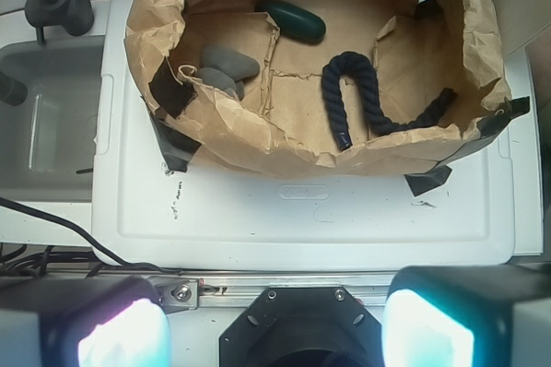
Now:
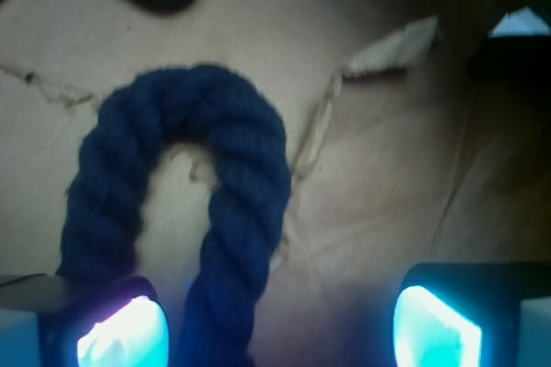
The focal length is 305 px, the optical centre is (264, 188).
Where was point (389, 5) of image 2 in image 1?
[381, 9]
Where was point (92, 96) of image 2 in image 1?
[312, 73]
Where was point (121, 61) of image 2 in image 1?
[314, 61]
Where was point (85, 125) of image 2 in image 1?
[314, 82]
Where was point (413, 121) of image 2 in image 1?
[402, 42]
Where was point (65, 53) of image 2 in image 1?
[299, 65]
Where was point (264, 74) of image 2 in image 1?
[353, 48]
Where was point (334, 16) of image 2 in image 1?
[366, 21]
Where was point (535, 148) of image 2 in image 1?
[441, 34]
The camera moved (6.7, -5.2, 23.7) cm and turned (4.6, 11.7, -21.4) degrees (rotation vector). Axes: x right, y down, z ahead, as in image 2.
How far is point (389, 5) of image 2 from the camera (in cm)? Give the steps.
In image 1: (381, 9)
Lens distortion: too large to triangulate
Depth by eye: about 9.9 cm
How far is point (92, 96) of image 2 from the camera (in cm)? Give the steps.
In image 1: (312, 73)
Lens distortion: too large to triangulate
Depth by eye: about 8.2 cm
